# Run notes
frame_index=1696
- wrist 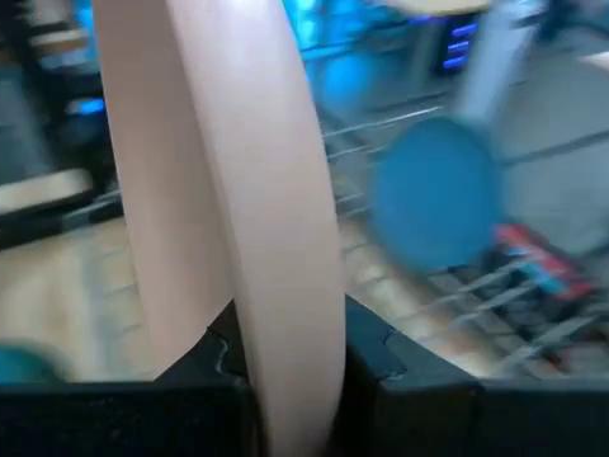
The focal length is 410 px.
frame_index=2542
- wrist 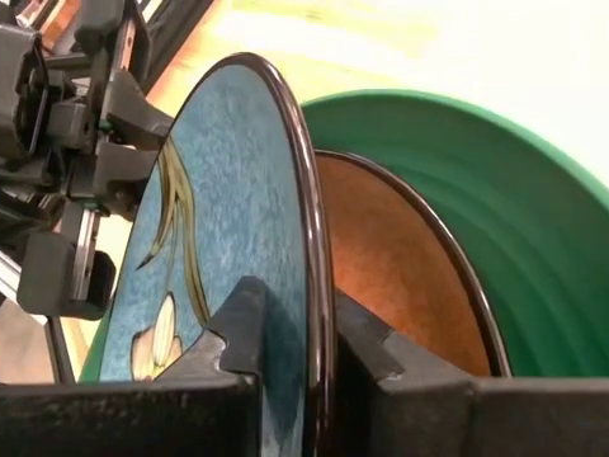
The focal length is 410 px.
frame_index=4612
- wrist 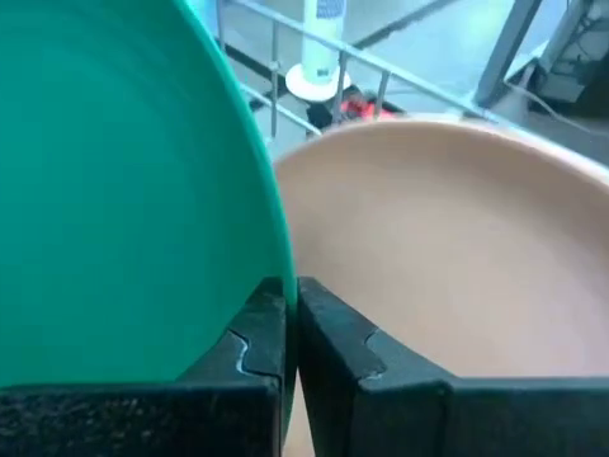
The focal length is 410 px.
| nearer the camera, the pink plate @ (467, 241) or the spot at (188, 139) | The spot at (188, 139). |
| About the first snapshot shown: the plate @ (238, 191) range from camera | 0.06 m. |
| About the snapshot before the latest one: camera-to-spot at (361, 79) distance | 0.22 m. |
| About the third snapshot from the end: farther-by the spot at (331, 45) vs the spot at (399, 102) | 0.89 m. |
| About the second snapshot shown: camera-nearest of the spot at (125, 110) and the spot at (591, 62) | The spot at (591, 62). |
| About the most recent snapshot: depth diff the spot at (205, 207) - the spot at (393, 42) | -2.03 m. |
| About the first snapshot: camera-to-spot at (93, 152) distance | 0.59 m. |
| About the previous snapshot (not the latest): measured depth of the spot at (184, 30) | 0.38 m. |
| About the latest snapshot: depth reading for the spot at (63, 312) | 0.14 m. |
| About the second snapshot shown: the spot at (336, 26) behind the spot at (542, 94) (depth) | 0.09 m. |
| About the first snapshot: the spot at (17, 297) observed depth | 0.53 m. |
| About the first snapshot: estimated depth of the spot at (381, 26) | 4.04 m. |
